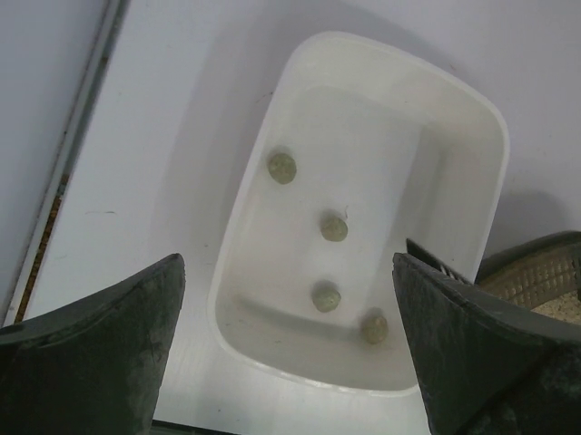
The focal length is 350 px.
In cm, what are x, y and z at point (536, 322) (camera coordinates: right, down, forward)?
(5.3, 2.2, 7.5)

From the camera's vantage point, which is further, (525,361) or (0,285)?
(0,285)

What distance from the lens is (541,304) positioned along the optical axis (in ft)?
1.412

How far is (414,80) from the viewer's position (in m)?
0.400

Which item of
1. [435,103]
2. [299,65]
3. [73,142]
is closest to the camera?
[299,65]

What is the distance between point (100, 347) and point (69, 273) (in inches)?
14.20

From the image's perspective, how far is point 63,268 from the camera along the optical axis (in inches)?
15.09

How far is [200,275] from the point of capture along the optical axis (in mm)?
410

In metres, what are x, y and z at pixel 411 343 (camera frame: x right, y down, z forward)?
(0.043, 0.046, 0.127)

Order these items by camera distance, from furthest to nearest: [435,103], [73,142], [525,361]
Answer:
[435,103]
[73,142]
[525,361]

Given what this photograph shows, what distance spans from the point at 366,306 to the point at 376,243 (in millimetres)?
82

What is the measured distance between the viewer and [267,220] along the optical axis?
1.384 feet

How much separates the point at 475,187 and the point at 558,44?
0.889ft

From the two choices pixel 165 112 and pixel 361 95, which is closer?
pixel 165 112

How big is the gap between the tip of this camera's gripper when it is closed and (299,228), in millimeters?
281

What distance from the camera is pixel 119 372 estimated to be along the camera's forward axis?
9.4 cm

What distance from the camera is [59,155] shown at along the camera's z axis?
393 millimetres

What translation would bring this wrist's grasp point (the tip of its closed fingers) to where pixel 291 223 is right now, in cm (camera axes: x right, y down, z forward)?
(0.1, -1.2, 27.8)

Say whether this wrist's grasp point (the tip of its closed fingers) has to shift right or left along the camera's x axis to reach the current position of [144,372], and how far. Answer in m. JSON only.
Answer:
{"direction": "left", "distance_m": 0.044}

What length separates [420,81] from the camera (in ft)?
1.308

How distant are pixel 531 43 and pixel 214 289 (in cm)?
53.5

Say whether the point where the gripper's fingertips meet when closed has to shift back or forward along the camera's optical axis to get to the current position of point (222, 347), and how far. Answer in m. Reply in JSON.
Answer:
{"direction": "forward", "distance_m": 0.192}

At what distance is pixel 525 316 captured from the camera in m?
0.080

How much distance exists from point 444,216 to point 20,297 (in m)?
0.510

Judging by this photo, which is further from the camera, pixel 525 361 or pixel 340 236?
pixel 340 236

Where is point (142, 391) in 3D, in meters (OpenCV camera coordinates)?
(-0.046, 0.054, 0.108)

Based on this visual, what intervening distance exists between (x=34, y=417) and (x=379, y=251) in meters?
0.417
